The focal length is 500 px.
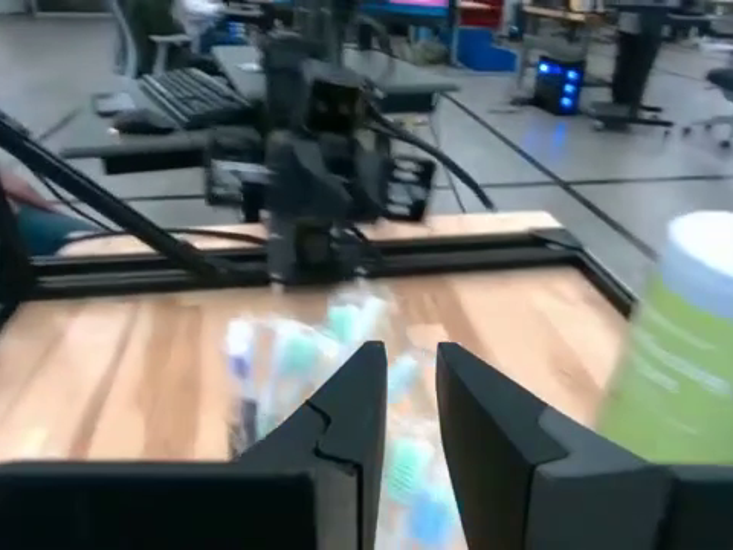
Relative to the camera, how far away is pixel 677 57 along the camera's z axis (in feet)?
17.544

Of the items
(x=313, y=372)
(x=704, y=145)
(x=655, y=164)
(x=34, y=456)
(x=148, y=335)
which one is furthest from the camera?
(x=704, y=145)

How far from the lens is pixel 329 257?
25.07 inches

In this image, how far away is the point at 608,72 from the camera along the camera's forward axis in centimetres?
477.9

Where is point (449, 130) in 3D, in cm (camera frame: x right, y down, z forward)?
(70.4, -122.2, 420.0)

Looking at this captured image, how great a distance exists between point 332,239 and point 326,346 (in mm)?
394

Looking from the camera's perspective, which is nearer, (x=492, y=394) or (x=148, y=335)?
(x=492, y=394)

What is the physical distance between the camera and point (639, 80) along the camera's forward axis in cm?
414.7

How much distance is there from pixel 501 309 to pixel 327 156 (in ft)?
1.091

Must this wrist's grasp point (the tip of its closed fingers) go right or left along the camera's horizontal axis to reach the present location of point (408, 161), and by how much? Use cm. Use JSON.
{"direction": "right", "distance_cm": 2.5}

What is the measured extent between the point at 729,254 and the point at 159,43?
9.923ft

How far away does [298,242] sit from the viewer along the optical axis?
625 mm

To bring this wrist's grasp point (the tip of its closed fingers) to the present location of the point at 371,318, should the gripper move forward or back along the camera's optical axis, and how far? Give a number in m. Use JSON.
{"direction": "forward", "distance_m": 0.177}

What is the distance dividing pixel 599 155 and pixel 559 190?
34.70 inches

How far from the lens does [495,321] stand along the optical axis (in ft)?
1.943

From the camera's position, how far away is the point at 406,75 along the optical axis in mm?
1125

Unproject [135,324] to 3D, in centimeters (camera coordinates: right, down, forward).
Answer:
(-26.6, 5.7, 56.4)

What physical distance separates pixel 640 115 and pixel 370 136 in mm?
4672

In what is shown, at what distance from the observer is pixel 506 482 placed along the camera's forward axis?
0.066m

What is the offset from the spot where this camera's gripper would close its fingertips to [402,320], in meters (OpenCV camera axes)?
(0.033, 0.035, 0.480)

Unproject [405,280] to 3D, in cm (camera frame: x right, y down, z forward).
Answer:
(5.2, 0.7, 66.1)

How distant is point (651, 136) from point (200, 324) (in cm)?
466.2

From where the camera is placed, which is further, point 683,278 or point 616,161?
point 616,161

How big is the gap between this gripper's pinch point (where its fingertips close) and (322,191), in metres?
0.244

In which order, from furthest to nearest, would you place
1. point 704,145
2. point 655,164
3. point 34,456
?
point 704,145 > point 655,164 > point 34,456

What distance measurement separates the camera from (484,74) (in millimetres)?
5726
